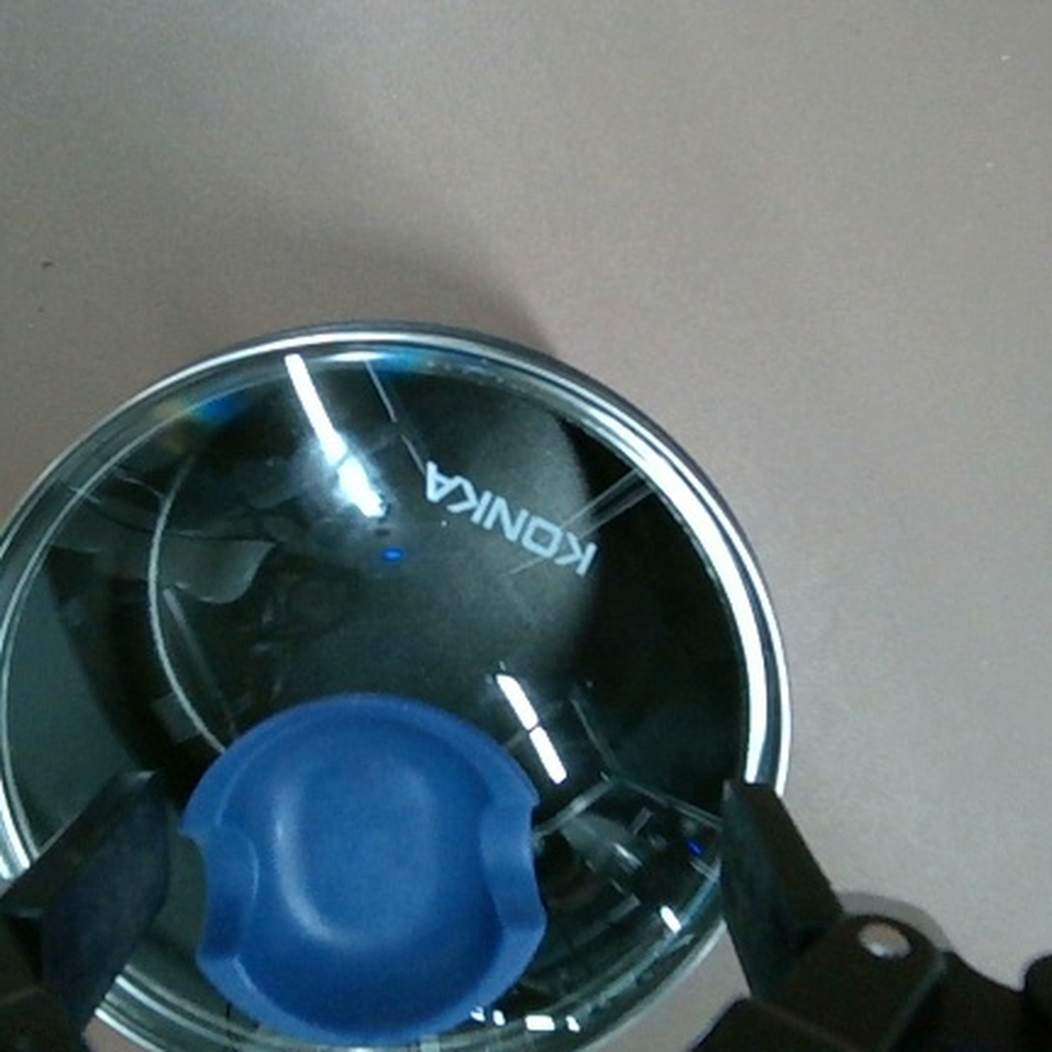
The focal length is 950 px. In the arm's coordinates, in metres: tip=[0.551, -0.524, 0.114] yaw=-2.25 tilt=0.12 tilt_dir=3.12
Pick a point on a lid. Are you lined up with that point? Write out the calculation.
Lid: at (413, 513)
Going straight down, the gripper lands at: (446, 834)
Offset right in the picture ≈ -0.005 m
Offset up in the picture ≈ 0.042 m
Picture right, in the arm's axes = (cos(yaw), sin(yaw)) = (cos(-2.25), sin(-2.25)) = (-0.628, -0.778)
Picture up, in the arm's axes = (-sin(yaw), cos(yaw)) = (0.778, -0.628)
Move = offset right · picture right + offset up · picture up = -0.005 · (-0.628, -0.778) + 0.042 · (0.778, -0.628) = (0.036, -0.022) m
Target = tip + move = (0.551, -0.524) + (0.036, -0.022) = (0.587, -0.546) m
Length of the move = √(0.036² + (-0.022)²) = 0.042 m
Lined up (within 0.02 m)? 0.042 ≥ 0.02, so no
